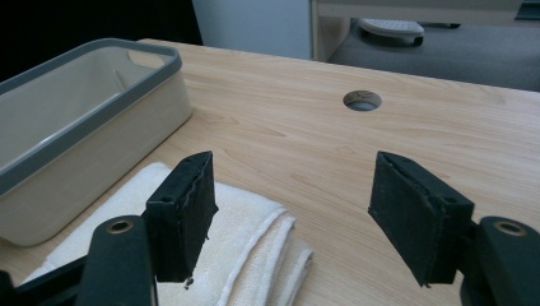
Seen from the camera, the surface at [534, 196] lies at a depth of 9 inches.
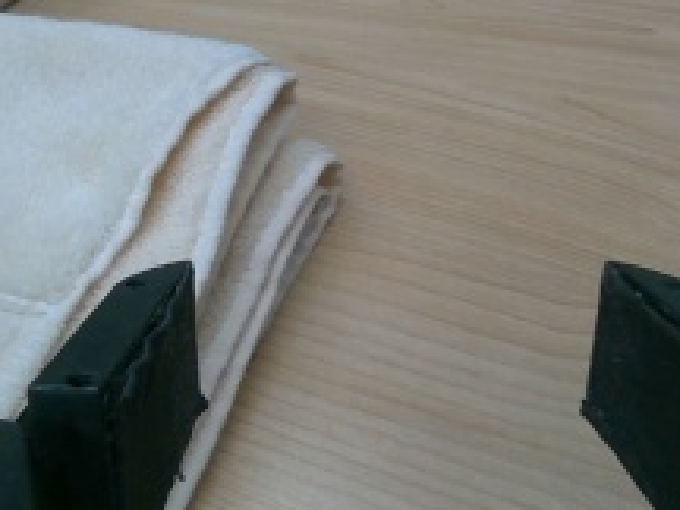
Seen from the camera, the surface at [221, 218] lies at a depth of 7 inches.
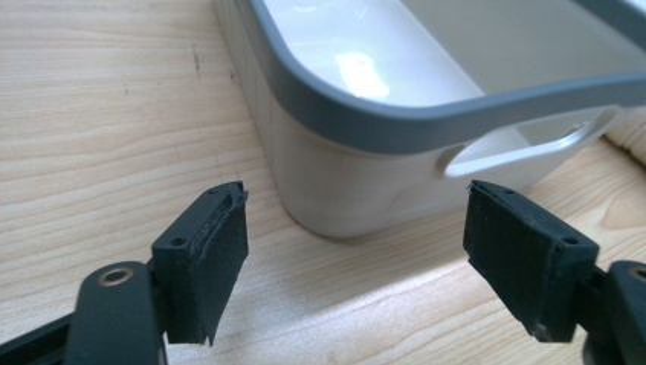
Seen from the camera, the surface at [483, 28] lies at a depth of 9 inches.
